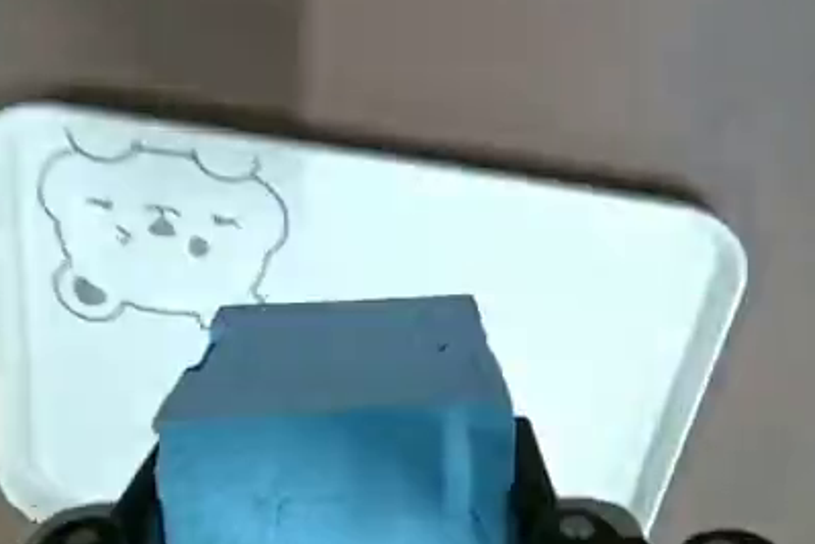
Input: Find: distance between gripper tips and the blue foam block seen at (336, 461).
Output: About 0.037m.
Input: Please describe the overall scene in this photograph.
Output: A blue block is held between the dark jaws of a gripper at the bottom of the view. Behind it is a white tray with rounded corners, decorated with a simple line drawing of a bear-like face. The tray rests on a plain brownish-grey surface.
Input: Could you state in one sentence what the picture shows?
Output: The picture shows a gripper holding a blue block over a white tray that bears a drawing of a cartoon animal face.
